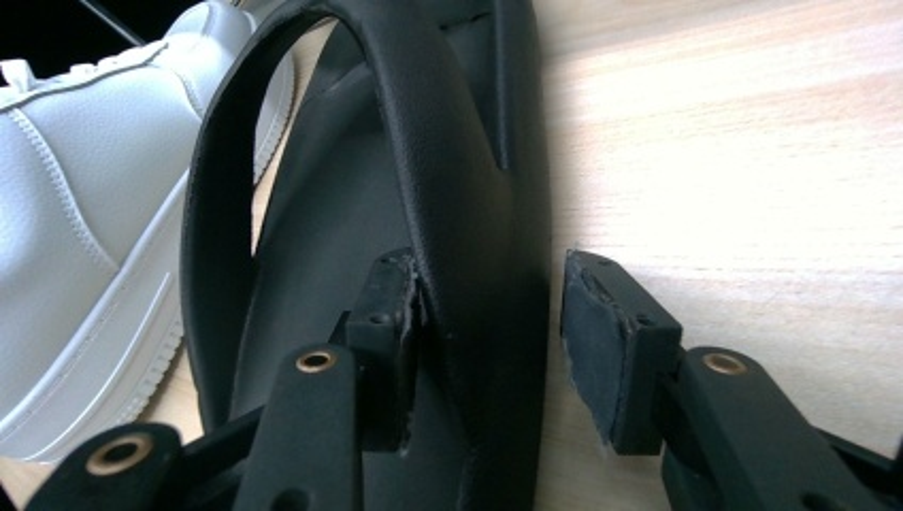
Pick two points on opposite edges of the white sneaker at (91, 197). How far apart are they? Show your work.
Actual size ≈ 19.1 cm
Opposite edges: (29, 459), (127, 51)
Size in the image = √((127 − 29)² + (459 − 51)²) = 420 px
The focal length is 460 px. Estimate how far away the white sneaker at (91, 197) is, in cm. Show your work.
Depth = focal length × actual size / size in the image = 460 × 19.1 / 420 = 20.9 cm
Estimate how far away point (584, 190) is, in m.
0.13
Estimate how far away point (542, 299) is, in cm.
9.7
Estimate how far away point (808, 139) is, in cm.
10.4
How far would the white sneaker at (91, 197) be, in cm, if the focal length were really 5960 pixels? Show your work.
Depth = focal length × actual size / size in the image = 5960 × 19.1 / 420 = 271.0 cm
